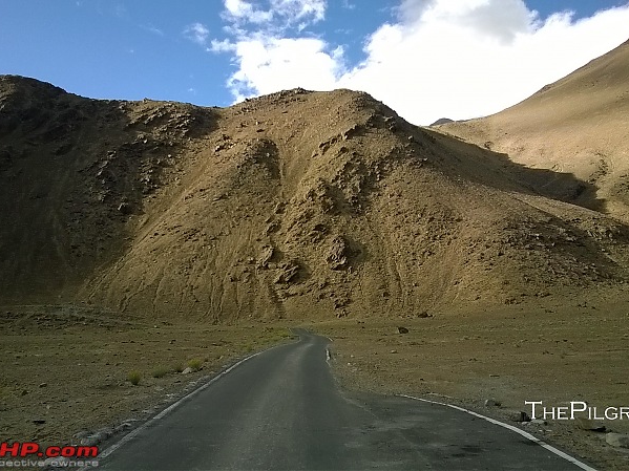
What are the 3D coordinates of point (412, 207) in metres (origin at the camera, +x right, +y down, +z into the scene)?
(12.07, -3.50, 70.73)

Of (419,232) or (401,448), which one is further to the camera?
(419,232)

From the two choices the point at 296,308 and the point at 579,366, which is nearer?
the point at 579,366

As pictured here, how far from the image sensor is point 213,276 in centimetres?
6608

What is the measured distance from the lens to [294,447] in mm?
8723

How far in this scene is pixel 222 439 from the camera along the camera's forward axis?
9.39m

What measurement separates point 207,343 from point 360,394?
26626 mm

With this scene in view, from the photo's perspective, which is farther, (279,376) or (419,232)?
(419,232)

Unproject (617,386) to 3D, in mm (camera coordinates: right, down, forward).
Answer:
(8174, 4072, 15355)

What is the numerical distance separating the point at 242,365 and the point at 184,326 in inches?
1377

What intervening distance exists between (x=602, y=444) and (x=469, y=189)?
221 ft

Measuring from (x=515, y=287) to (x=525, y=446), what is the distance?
49.6m

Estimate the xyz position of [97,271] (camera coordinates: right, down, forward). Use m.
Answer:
(-25.65, 4.22, 68.06)

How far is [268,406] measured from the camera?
12.8m

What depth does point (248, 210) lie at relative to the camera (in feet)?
246

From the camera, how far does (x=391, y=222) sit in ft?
231

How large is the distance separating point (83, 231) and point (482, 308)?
165ft

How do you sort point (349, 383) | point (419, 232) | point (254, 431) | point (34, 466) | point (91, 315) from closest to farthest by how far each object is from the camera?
point (34, 466)
point (254, 431)
point (349, 383)
point (91, 315)
point (419, 232)

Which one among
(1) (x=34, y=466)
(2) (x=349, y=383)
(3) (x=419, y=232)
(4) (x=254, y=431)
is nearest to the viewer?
(1) (x=34, y=466)

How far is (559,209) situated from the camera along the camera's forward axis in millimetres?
71572

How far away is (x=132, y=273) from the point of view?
219 ft

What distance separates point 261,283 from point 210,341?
23948 mm

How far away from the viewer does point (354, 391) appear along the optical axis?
50.8 feet
